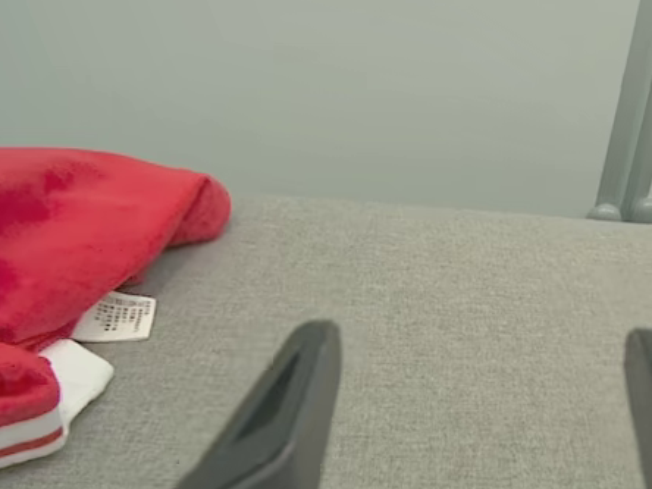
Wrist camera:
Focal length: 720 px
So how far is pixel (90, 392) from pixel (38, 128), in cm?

The straight-line distance between pixel (90, 392) and pixel (38, 128) is 54.2 centimetres.

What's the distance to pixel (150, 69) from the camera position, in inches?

The distance between the lens and pixel (150, 69) is 28.1 inches.

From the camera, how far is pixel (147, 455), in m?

Pixel (147, 455) has a depth from the camera of 0.245 metres.

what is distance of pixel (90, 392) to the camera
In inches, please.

Looking through the camera, pixel (90, 392) is about 10.5 inches away.

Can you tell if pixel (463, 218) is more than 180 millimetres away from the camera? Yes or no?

Yes.

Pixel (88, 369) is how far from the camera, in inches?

Along the camera's viewing axis, pixel (88, 369) is 10.7 inches out.

